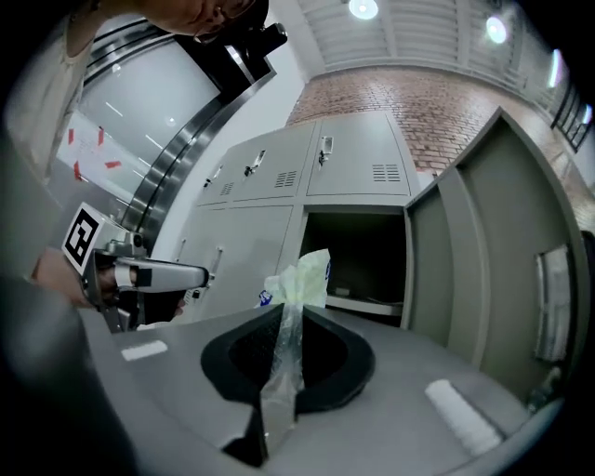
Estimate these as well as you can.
At what distance from the camera does the surface at [199, 206] appear in cm? Answer in JSON.
Answer:
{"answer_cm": 59.1}
At what distance from the camera does the surface at [356, 115] appear in cm? Answer in JSON.
Answer:
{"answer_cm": 44.6}
At what distance from the camera does the surface at [359, 141] appear in cm? Answer in JSON.
Answer:
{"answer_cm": 38.4}
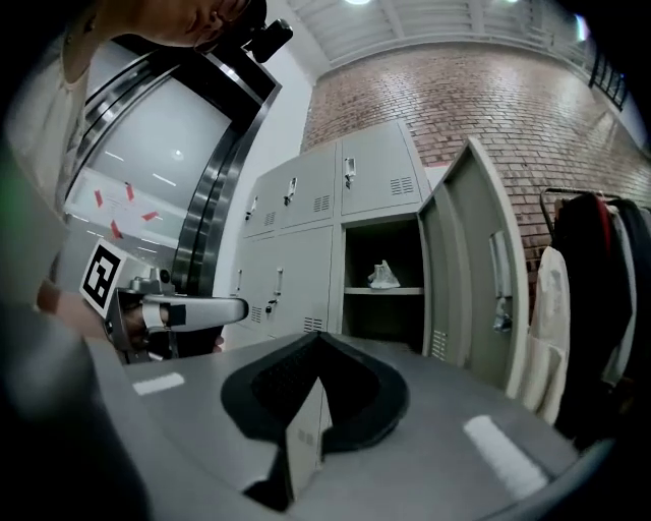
At what distance from the camera does the bag located at [382, 274] appear in cm? Answer in JSON.
Answer:
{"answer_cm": 44.7}
At what distance from the camera does the surface at [388, 124] appear in cm? Answer in JSON.
Answer:
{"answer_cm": 51.7}
At what distance from the camera does the surface at [312, 237] appear in cm? Answer in JSON.
Answer:
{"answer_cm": 55.5}
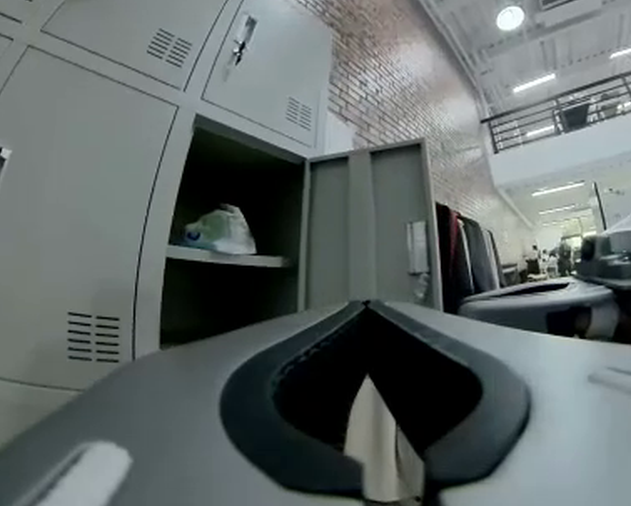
At what distance from the camera does the surface at [226, 70] appear in cm? Answer in JSON.
Answer:
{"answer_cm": 38.9}
At what distance from the camera does the bag located at [219, 232] appear in cm? Answer in JSON.
Answer:
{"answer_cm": 45.7}
At what distance from the camera does the surface at [144, 136] appear in cm? Answer in JSON.
Answer:
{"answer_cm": 31.5}
